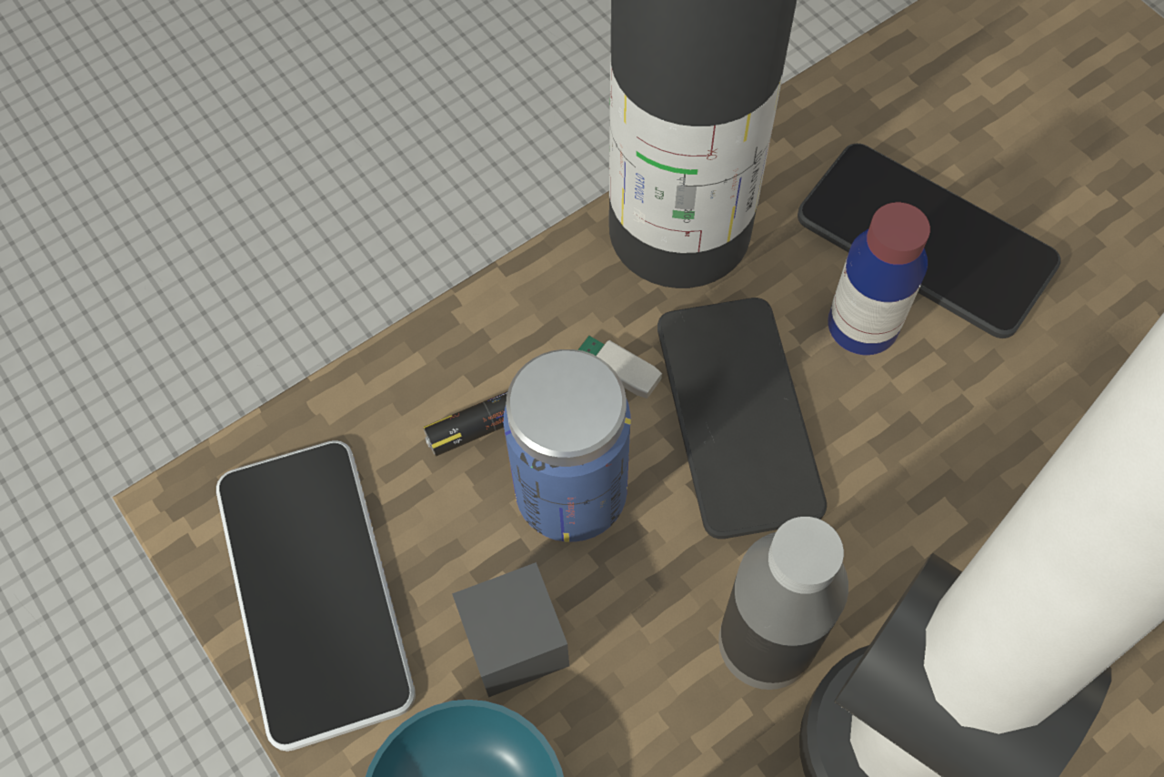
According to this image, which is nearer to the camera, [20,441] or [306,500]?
[306,500]

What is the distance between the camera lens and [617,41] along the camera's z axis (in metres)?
0.606

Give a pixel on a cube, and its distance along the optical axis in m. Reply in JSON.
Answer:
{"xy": [512, 629], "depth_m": 0.621}

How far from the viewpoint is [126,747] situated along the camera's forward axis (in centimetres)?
155.1

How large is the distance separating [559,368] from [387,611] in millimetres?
169

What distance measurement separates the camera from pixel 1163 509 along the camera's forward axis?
1.087ft

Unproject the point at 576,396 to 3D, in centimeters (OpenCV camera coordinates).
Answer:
(-0.3, 0.4, 59.5)

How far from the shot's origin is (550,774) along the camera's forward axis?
24.21 inches

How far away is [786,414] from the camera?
2.333ft

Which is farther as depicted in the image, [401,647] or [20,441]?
[20,441]

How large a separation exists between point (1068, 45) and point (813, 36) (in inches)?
49.05

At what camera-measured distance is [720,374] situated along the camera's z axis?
72.3 cm

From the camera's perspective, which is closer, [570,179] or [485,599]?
[485,599]

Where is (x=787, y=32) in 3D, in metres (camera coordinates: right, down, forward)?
(0.097, -0.168, 0.594)

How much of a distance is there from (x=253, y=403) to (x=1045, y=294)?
1.247 metres

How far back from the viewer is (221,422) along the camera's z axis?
174.4cm

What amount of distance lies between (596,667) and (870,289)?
0.248m

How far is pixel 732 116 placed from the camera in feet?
2.023
